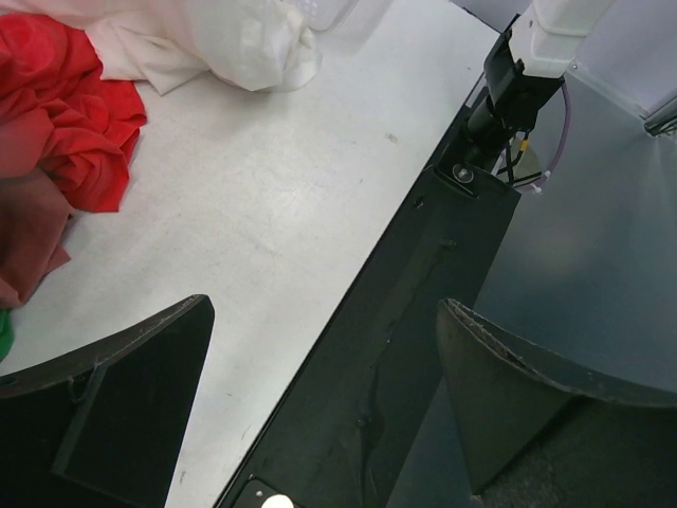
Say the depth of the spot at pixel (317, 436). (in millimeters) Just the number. 393
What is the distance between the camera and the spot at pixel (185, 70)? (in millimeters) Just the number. 491
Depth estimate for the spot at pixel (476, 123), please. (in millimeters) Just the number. 552
